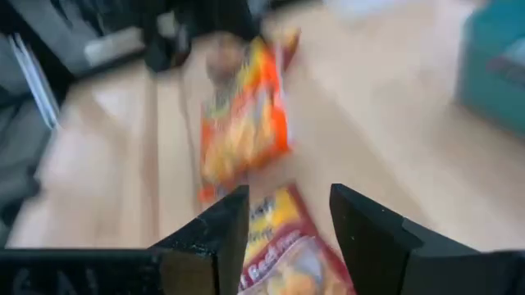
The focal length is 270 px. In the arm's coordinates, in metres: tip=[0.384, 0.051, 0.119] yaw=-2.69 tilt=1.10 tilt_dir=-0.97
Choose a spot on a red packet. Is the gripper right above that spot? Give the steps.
Red packet: at (286, 258)
Where the gripper would land: (323, 279)
Offset right in the picture: about -0.025 m
Offset up in the picture: about 0.013 m
Picture right, in the arm's axes = (cos(yaw), sin(yaw)) = (cos(-2.69), sin(-2.69)) = (-0.900, -0.436)
Picture up, in the arm's axes = (-sin(yaw), cos(yaw)) = (0.436, -0.900)
Move = offset right * picture right + offset up * picture up = -0.025 * (-0.900, -0.436) + 0.013 * (0.436, -0.900) = (0.028, -0.001) m
Target = tip + move = (0.384, 0.051) + (0.028, -0.001) = (0.412, 0.050) m
Length of the move = sqrt(0.028^2 + (-0.001)^2) = 0.028 m
Lined up (within 0.02 m)? 0.028 >= 0.02, so no
